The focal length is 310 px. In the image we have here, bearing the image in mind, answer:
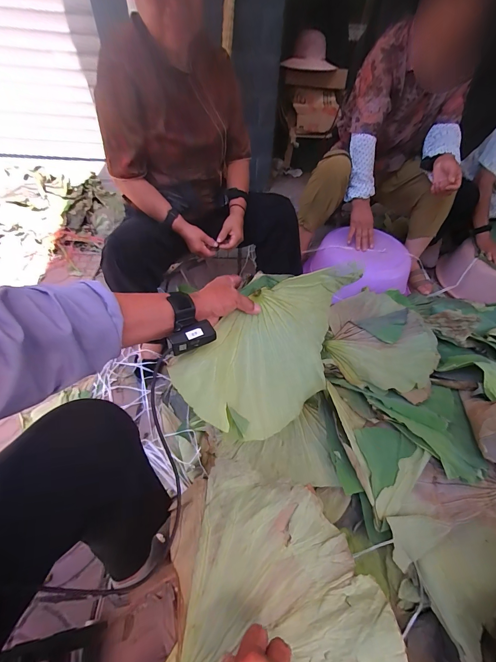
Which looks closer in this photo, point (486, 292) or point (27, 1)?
point (486, 292)

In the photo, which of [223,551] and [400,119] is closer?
[223,551]

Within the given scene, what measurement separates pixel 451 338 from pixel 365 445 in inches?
21.04

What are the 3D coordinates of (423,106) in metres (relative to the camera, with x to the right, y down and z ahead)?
(0.678, -0.852, 1.176)

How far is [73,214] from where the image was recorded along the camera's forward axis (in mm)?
1707

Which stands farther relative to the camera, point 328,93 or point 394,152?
point 328,93

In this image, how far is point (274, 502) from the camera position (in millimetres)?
512

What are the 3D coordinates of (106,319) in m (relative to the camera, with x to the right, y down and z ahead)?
(-0.180, -0.013, 0.408)

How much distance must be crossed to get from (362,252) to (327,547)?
1.07 m

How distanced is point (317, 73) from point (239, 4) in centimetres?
64.4

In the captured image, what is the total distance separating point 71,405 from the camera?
1.476ft

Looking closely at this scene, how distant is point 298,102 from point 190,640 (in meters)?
2.41

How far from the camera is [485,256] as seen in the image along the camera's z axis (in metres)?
1.28

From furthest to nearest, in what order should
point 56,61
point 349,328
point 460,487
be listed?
point 56,61
point 349,328
point 460,487

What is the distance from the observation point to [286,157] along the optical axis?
2.06 meters

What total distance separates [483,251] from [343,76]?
136.4cm

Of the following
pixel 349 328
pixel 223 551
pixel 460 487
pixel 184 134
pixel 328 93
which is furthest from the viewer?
pixel 328 93

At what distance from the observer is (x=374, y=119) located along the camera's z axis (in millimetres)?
1158

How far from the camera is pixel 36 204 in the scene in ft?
5.52

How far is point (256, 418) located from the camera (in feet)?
1.93

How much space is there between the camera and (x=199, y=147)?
3.231 feet

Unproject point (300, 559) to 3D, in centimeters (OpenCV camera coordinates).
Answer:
(8.4, 36.5, 47.1)

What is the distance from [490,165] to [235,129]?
3.512 feet
